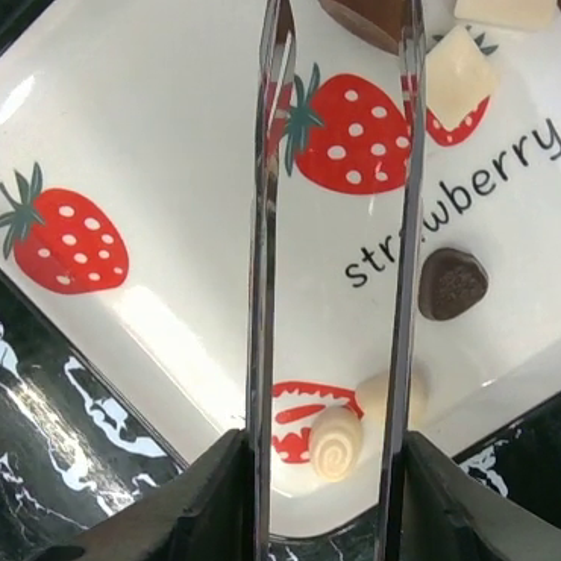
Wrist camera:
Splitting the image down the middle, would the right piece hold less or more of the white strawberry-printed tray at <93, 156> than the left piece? less
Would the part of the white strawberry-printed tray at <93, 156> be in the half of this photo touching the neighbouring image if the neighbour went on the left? yes
